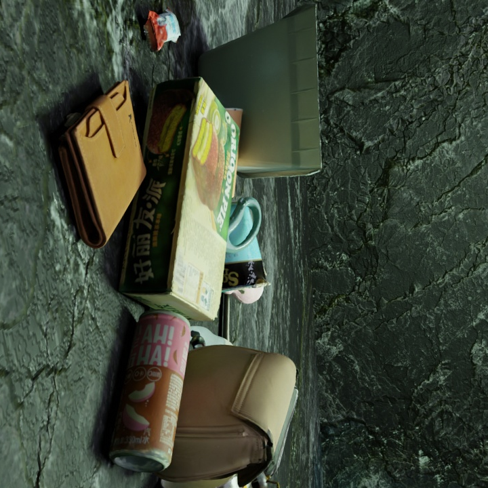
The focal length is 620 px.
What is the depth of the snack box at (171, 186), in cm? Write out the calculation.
Endpoints: (202, 78), (165, 309)
True size: about 25.2 cm
Apparent size = sqrt((202 - 165)^2 + (309 - 78)^2) = 234 px
Distance = focal length * true size / apparent size = 620 * 25.2 / 234 = 66.8 cm
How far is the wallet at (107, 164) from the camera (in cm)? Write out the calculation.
Endpoints: (125, 80), (92, 247)
True size: about 15.0 cm
Apparent size = sqrt((125 - 92)^2 + (247 - 80)^2) = 170 px
Distance = focal length * true size / apparent size = 620 * 15.0 / 170 = 54.7 cm
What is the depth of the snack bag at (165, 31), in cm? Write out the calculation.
Endpoints: (154, 11), (154, 51)
True size: about 4.7 cm
Apparent size = 51 - 11 = 40 px
Distance = focal length * true size / apparent size = 620 * 4.7 / 40 = 72.8 cm
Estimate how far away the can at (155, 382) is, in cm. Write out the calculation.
Endpoints: (164, 311), (137, 472)
True size: about 15.8 cm
Apparent size = sqrt((164 - 137)^2 + (472 - 311)^2) = 163 px
Distance = focal length * true size / apparent size = 620 * 15.8 / 163 = 60.1 cm
